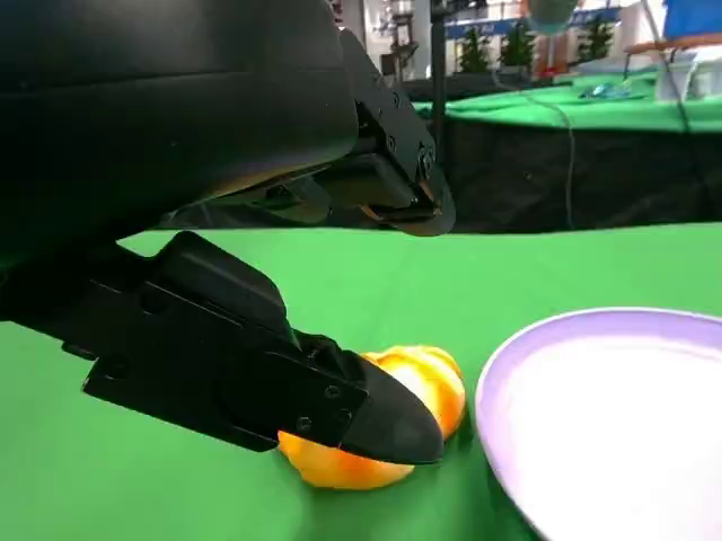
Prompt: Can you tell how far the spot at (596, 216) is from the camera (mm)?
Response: I'd say 821 mm.

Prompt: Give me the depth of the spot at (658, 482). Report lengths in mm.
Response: I'd estimate 192 mm.

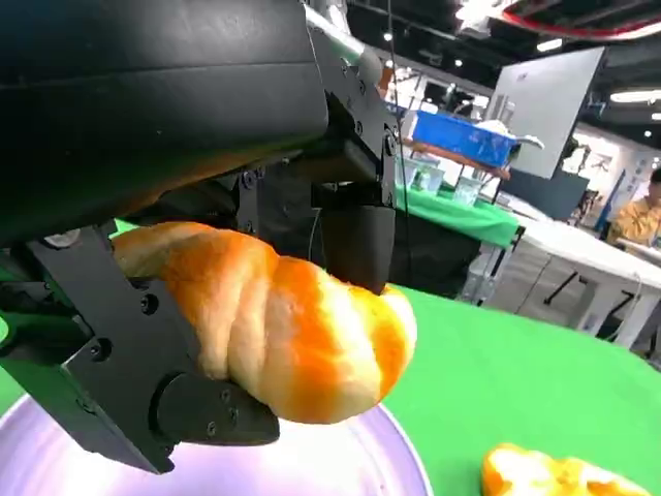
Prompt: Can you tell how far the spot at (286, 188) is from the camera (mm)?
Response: I'd say 843 mm.

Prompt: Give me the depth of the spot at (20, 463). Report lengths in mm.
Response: I'd estimate 167 mm.

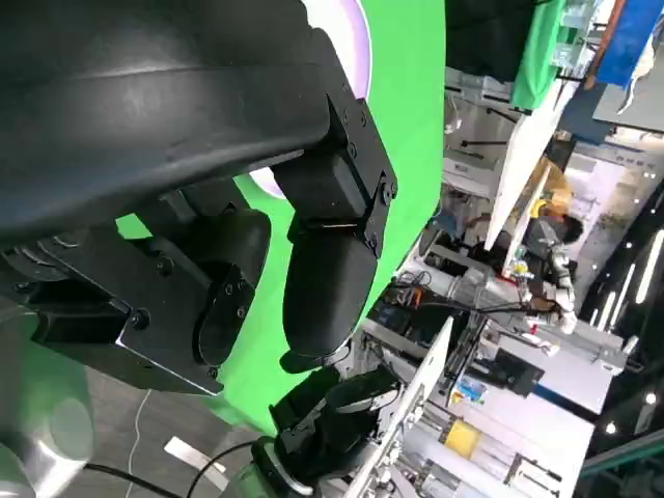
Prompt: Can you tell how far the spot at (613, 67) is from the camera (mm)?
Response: I'd say 937 mm.

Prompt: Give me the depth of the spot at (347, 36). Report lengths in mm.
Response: I'd estimate 402 mm.

